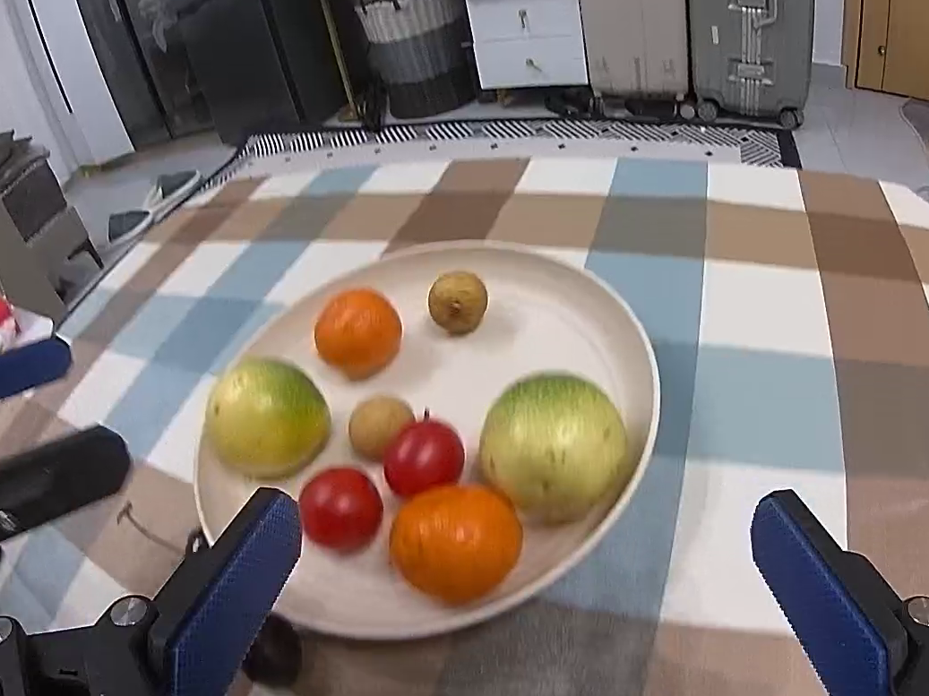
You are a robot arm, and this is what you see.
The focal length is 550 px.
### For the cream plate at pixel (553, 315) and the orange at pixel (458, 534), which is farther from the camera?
The cream plate.

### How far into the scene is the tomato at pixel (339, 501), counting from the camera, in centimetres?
19.7 cm.

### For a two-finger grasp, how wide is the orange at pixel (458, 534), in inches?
1.7 in.

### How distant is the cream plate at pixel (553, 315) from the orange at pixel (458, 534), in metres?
0.142 m.

